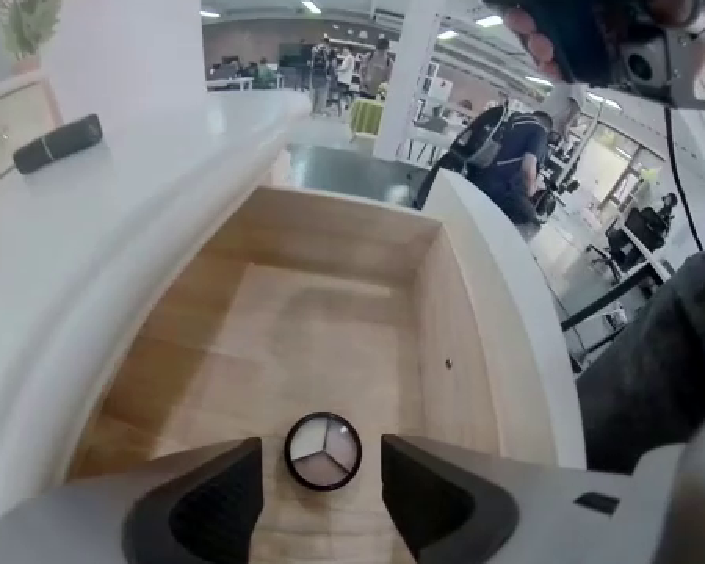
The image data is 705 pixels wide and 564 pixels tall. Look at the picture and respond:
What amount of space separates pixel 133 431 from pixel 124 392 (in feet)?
0.119

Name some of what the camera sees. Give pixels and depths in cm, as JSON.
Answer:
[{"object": "drawer", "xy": [298, 290], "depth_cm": 22.8}, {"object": "compact", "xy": [323, 453], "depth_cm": 12.2}]

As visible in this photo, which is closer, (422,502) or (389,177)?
(422,502)

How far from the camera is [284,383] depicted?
16.4 centimetres

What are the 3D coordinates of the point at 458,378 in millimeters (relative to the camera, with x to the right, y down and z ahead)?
(70, 60, 139)

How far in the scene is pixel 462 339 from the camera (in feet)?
0.484

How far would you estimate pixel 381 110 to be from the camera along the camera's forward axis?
2676mm

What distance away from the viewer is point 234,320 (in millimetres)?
192

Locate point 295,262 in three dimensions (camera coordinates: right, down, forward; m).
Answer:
(-0.060, -0.022, 0.245)

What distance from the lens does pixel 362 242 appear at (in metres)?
0.232

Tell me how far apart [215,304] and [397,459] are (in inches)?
7.90

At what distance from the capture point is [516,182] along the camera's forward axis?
1490 millimetres

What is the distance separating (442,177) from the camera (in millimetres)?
238

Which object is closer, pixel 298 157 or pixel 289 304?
pixel 289 304

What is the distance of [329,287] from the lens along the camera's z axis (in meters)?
0.238

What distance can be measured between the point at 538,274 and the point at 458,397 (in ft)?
0.326

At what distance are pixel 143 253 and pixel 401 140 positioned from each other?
2774 millimetres

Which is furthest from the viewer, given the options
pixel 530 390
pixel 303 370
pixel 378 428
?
pixel 303 370
